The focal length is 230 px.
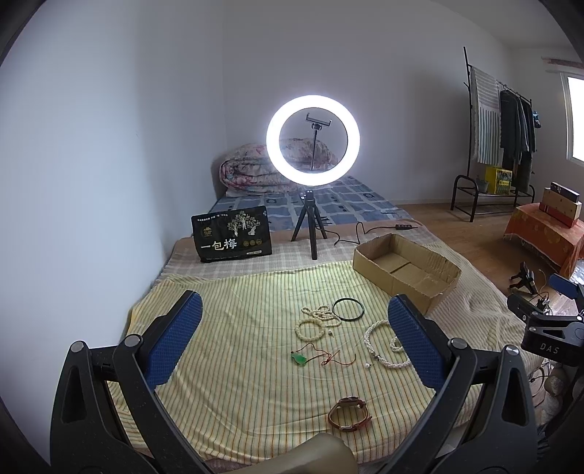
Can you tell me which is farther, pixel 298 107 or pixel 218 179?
pixel 218 179

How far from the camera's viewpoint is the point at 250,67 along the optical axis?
4.677 feet

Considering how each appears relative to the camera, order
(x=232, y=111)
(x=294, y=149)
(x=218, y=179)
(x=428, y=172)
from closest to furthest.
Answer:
(x=294, y=149) → (x=218, y=179) → (x=232, y=111) → (x=428, y=172)

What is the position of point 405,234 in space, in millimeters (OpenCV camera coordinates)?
(418, 16, 764)

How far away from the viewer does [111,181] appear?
1.300 ft

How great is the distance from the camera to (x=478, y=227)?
4.856 ft

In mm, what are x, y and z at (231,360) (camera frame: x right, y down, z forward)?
(-113, 238, 350)

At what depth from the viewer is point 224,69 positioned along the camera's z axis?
140.6 cm

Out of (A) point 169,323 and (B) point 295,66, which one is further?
(B) point 295,66

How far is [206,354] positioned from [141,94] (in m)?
0.716

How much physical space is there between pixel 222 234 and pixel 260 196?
2.398 ft

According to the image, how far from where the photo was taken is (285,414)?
0.255 metres

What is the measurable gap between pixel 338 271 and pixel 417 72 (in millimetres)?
2081

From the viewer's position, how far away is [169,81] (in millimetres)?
629

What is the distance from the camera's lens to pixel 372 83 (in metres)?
1.537

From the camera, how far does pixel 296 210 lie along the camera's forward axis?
109.9 centimetres

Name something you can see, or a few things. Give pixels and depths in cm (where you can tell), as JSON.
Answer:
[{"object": "black printed bag", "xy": [232, 239], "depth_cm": 66.4}, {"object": "yellow striped cloth", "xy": [237, 382], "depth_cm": 30.7}, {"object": "brown leather watch", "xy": [348, 413], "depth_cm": 24.6}, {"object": "red cord", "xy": [328, 360]}, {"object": "beaded strand", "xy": [319, 311]}, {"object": "black ring", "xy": [348, 309]}]

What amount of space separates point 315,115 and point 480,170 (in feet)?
7.358
